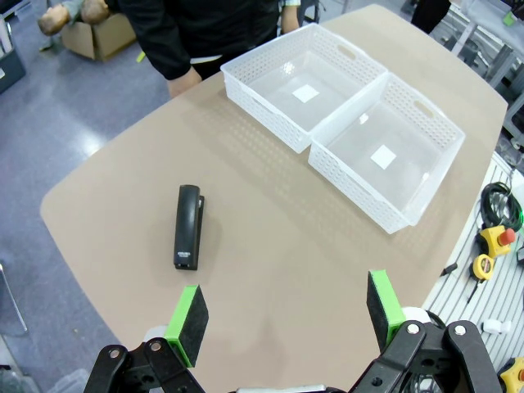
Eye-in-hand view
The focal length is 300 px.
Input: Give me a length estimate for the stapler at (x=189, y=227). Measure in centimetres. Roughly is fine. Leave out the unit.
Output: 12
